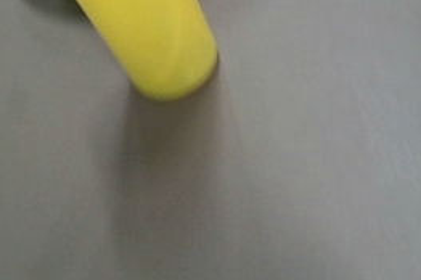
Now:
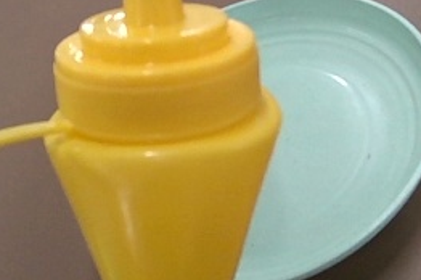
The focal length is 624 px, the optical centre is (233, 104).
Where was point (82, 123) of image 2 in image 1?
moved
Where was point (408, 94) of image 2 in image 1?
out of view
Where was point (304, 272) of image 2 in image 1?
out of view
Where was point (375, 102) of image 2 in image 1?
out of view
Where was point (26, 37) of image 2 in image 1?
out of view
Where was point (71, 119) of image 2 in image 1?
moved
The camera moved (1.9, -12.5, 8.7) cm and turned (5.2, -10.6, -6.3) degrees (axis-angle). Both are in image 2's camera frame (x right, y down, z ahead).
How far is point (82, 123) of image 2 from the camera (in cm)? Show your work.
In image 1: it moved, so can't triangulate
Depth by eye ≈ 10.1 cm
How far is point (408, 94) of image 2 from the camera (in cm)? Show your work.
In image 1: out of view, so can't triangulate
Depth by eye ≈ 31.2 cm
